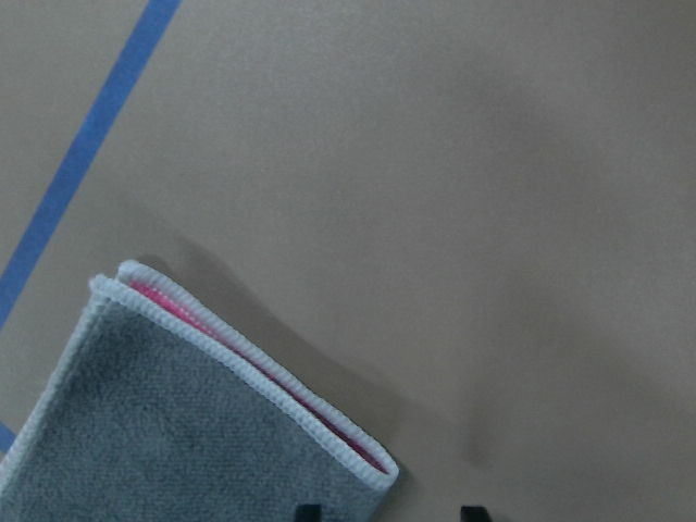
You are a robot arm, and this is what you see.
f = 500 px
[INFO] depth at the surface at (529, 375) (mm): 157
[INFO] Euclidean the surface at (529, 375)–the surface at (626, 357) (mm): 29
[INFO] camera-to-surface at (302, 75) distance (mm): 162
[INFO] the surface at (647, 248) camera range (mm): 147
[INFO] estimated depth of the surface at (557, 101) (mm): 148
